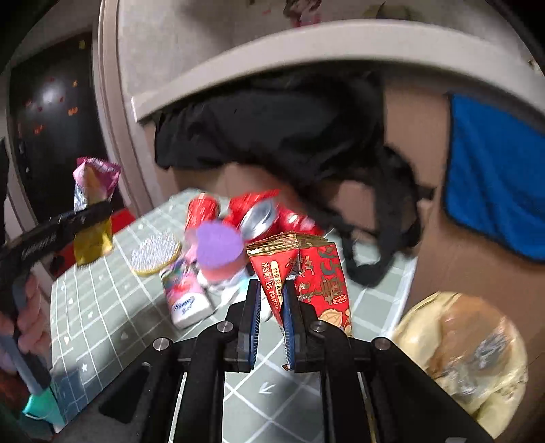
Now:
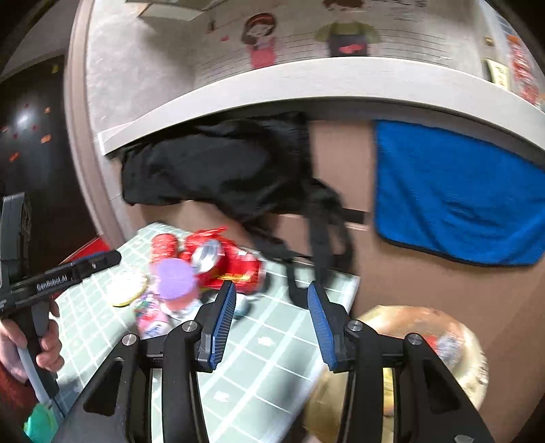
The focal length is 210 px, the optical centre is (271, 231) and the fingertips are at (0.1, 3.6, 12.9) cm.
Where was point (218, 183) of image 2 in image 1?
[276, 141]
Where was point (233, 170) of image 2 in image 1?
[295, 128]
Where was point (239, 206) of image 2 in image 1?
[297, 169]
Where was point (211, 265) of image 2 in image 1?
[261, 231]
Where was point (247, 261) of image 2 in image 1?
[302, 231]
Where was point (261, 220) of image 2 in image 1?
[319, 188]
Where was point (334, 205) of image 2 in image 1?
[404, 176]
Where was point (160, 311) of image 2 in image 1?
[195, 282]
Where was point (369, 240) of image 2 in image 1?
[435, 219]
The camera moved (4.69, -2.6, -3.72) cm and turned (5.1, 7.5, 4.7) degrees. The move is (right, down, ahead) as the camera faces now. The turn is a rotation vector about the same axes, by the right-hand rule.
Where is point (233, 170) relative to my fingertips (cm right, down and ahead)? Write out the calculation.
Same point in image 1: (295, 128)
Lens distortion: too large to triangulate
Depth: about 32.3 cm
Right of the camera: about -6.1 cm
Down from the camera: about -9.7 cm
Offset = (right, down, depth) - fingertips = (-6.1, -9.7, 32.3) - (0.1, 3.6, 12.9) = (-6.2, -13.3, 19.4) cm
Would closing now pinch that exact spot? no
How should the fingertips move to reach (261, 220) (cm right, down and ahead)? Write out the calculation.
Same point in image 1: (319, 188)
Lens distortion: small
Without the rotation = (319, 188) rotated by (-5.1, -7.5, -4.7) degrees = (288, 205)
Shift in x = 288 - 261 = 27 px
Pixels from centre = 288 - 271 = 17 px
Depth = (focal length * move right - pixels from centre * move ahead) / shift = (210 * 4.69 - 17 * (-3.72)) / 27 = (984.9 - (-63.24)) / 27 = 1048.14 / 27 = 38.8 cm
Right of the camera = (x - centre x) * depth / focal length = (261 - 271) * 38.8 / 210 = -1.8 cm
Down from the camera = (y - centre y) * depth / focal length = (220 - 231) * 38.8 / 210 = -2.0 cm
Offset = (right, down, depth) - fingertips = (-1.8, -2.0, 38.8) - (0.1, 3.6, 12.9) = (-1.9, -5.6, 25.9) cm
Would closing now pinch that exact spot? no
